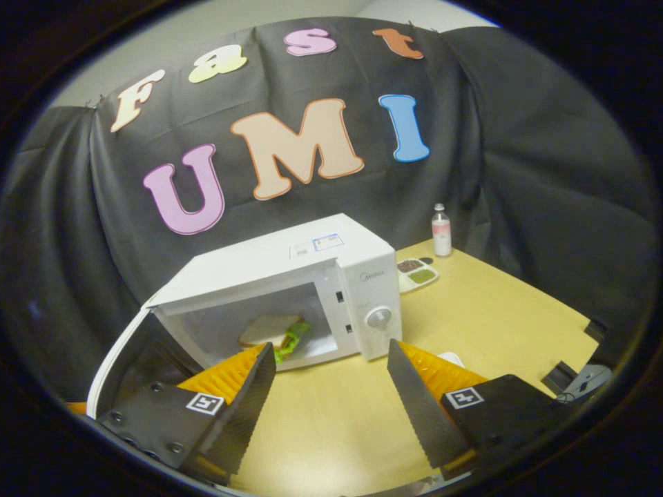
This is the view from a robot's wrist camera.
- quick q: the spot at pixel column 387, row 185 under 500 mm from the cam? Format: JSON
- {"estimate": false}
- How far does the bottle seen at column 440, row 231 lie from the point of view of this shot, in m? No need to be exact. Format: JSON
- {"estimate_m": 0.65}
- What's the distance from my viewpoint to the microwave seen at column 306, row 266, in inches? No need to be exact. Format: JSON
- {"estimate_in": 12}
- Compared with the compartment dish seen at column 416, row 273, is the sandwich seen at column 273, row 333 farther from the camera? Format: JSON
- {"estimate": false}
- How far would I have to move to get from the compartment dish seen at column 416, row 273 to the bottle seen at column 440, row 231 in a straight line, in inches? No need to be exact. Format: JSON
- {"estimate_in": 7}
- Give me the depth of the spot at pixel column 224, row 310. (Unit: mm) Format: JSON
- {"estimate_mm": 545}
